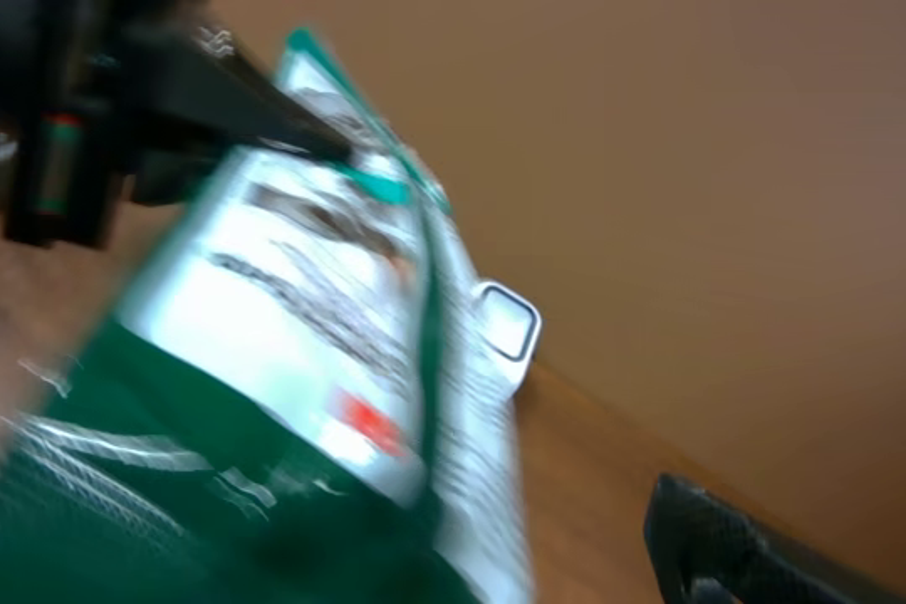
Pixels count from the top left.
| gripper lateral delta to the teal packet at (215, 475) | 1.1 inches left |
